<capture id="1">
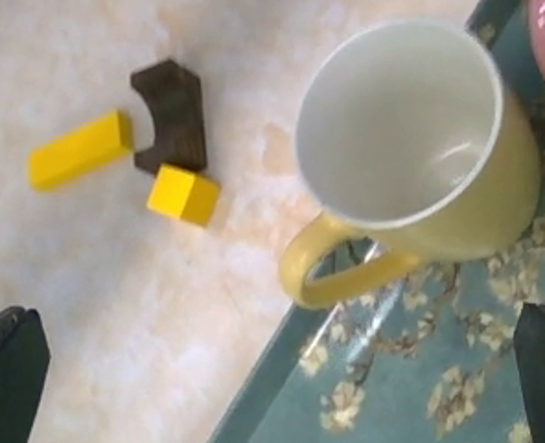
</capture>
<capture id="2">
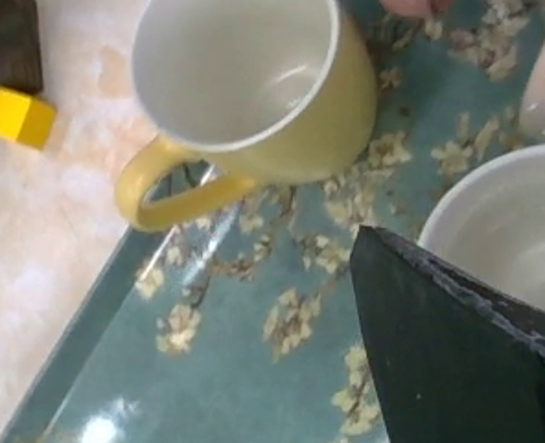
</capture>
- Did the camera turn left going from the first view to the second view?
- no
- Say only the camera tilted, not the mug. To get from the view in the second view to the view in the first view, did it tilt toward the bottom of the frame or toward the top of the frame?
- toward the top of the frame
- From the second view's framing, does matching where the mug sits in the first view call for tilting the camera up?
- yes
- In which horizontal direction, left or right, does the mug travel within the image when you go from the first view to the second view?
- left
